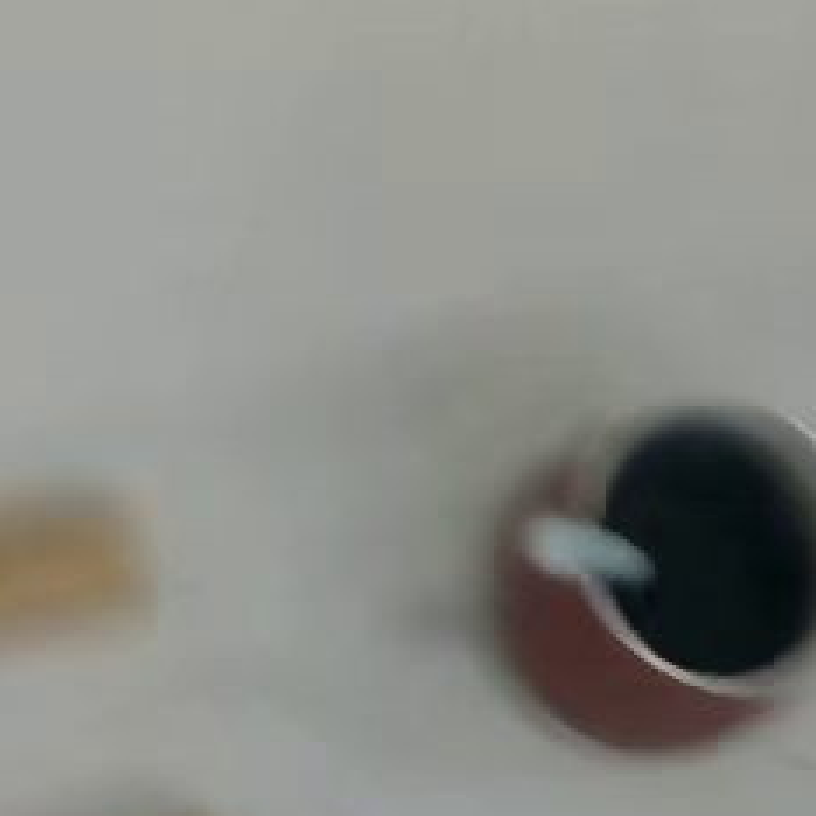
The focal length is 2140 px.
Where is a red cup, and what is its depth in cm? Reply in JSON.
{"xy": [579, 653], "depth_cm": 55.0}
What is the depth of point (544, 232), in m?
0.652
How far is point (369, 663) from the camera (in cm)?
61.4
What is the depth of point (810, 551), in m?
0.574
